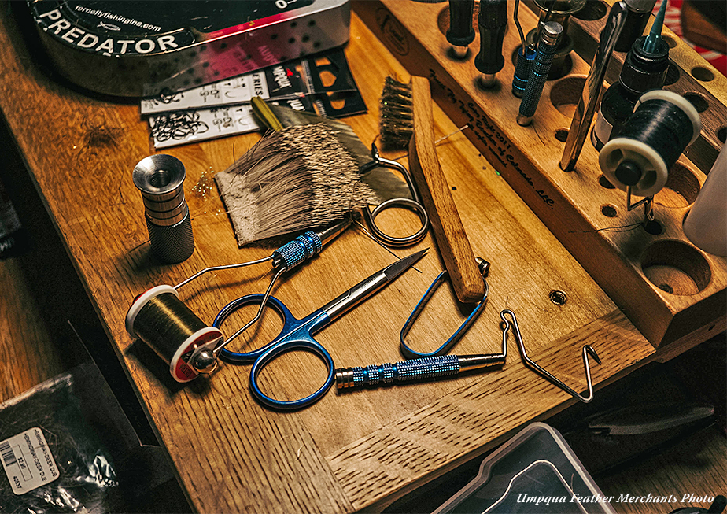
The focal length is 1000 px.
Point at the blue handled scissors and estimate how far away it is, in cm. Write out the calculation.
Position in the image: (304, 330)
Edge pixels: (234, 363), (425, 249)
Apparent size = √((425 − 234)² + (363 − 249)²) = 222 px
Physical size ≈ 10.1 cm
Depth = focal length × physical size ÷ apparent size = 1000 × 10.1 ÷ 222 = 45.5 cm
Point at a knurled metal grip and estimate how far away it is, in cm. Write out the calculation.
Position in the image: (397, 372)
Edge pixels: (336, 380), (459, 363)
Apparent size = √((459 − 336)² + (380 − 363)²) = 124 px
Physical size ≈ 5.5 cm
Depth = focal length × physical size ÷ apparent size = 1000 × 5.5 ÷ 124 = 44.4 cm
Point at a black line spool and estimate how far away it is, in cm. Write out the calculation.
Position in the image: (650, 142)
Edge pixels: (617, 186), (684, 97)
Apparent size = √((684 − 617)² + (186 − 97)²) = 111 px
Physical size ≈ 4.6 cm
Depth = focal length × physical size ÷ apparent size = 1000 × 4.6 ÷ 111 = 41.4 cm
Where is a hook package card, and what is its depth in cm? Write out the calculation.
Position in the image: (238, 91)
Edge pixels: (149, 123), (352, 79)
Apparent size = √((352 − 149)² + (123 − 79)²) = 208 px
Physical size ≈ 11.4 cm
Depth = focal length × physical size ÷ apparent size = 1000 × 11.4 ÷ 208 = 54.8 cm
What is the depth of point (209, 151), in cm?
52.8
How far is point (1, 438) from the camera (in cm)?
51.8
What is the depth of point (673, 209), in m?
0.474
